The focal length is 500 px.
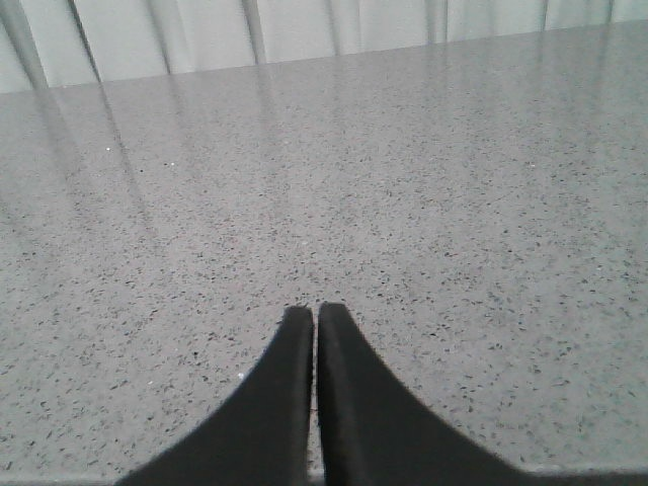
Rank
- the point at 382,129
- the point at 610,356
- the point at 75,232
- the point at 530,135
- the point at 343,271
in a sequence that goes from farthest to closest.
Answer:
the point at 382,129 > the point at 530,135 > the point at 75,232 > the point at 343,271 > the point at 610,356

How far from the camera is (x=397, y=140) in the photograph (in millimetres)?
427

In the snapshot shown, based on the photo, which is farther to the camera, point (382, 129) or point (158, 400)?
point (382, 129)

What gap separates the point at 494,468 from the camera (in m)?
0.061

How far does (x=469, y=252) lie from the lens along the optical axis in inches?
10.91

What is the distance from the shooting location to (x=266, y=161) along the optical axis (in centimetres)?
42.5

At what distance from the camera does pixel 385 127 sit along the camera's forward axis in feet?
1.498

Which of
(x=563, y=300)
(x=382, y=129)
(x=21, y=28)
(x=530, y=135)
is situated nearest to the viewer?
(x=563, y=300)

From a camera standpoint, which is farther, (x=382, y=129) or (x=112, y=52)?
(x=112, y=52)

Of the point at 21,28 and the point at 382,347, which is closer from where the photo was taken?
the point at 382,347

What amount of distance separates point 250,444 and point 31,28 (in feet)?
2.674

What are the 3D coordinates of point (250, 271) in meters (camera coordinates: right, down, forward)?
(-0.035, 0.029, 0.291)

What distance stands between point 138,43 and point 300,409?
2.439 ft

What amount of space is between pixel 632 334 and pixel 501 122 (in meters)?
0.256

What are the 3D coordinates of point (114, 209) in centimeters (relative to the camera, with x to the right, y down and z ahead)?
(-15.2, -1.1, 38.9)

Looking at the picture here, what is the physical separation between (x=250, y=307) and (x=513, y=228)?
158 mm

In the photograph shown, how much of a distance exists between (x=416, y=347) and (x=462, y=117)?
0.287m

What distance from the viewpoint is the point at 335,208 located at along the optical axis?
1.119ft

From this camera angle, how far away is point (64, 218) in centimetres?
38.7

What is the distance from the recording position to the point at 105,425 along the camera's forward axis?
0.213 meters

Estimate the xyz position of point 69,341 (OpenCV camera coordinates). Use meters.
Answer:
(-0.125, 0.062, 0.262)

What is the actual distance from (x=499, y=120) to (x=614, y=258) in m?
0.205

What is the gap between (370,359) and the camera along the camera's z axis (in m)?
0.092
